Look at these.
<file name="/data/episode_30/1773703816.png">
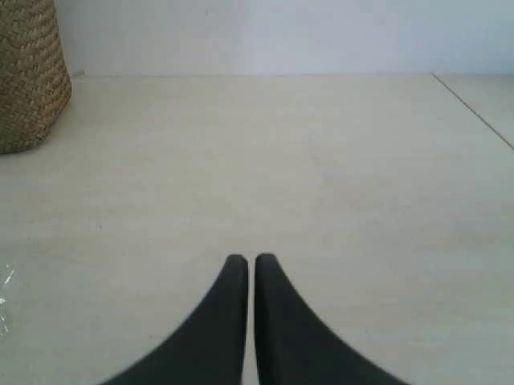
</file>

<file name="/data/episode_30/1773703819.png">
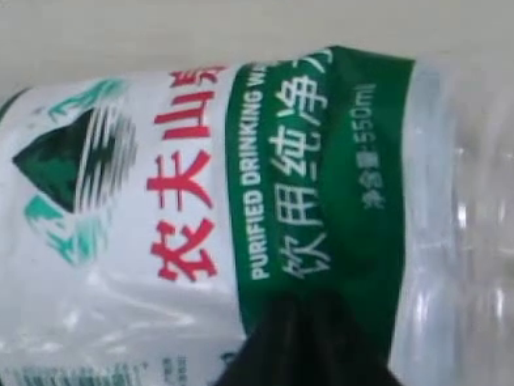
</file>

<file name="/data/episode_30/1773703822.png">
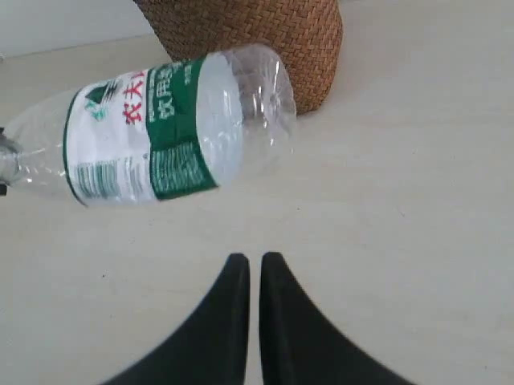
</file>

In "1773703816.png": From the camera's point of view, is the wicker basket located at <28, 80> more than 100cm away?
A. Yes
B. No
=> B
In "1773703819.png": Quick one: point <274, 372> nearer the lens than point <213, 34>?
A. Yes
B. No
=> A
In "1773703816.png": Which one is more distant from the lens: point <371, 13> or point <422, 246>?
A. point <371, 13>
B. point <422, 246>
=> A
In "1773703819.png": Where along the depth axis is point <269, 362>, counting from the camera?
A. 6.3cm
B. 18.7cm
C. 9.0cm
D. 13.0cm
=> C
